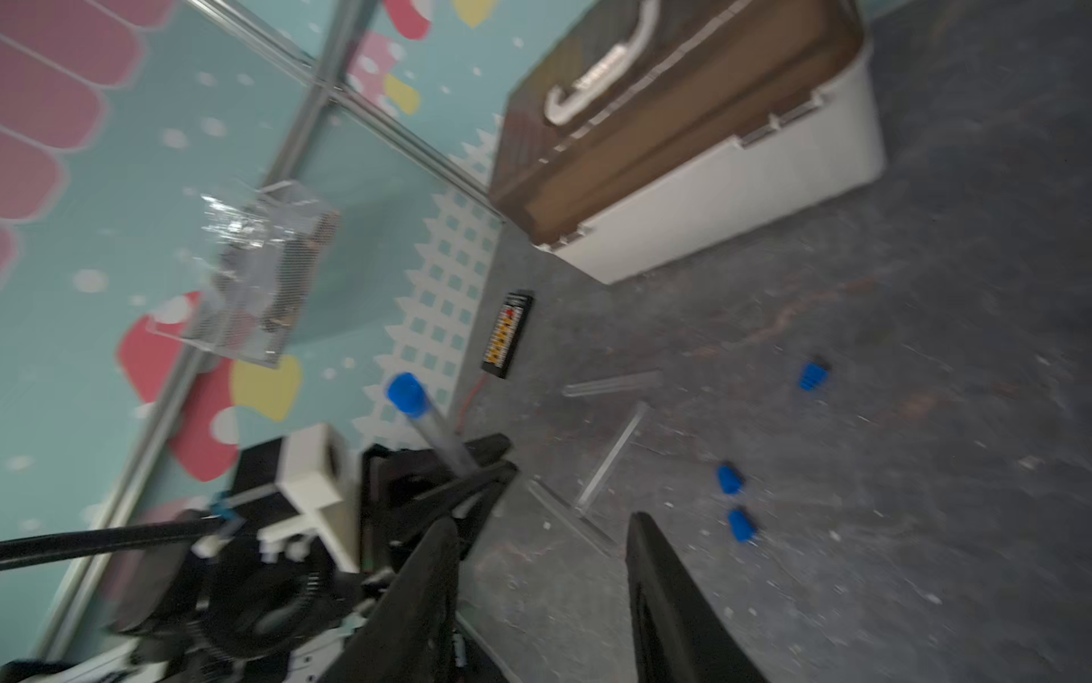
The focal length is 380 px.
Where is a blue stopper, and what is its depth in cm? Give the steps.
Position in the image: (407, 394)
Endpoints: (393, 379), (425, 412)
Size in pixels = √((425 − 393)² + (412 − 379)²) = 46 px
Actual size ≈ 2.3 cm
Distance from the camera = focal length × actual size / size in pixels = 380 × 2.3 / 46 = 19.0 cm
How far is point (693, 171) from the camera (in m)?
0.35
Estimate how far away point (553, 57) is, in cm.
42.2
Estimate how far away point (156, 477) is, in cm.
56.6
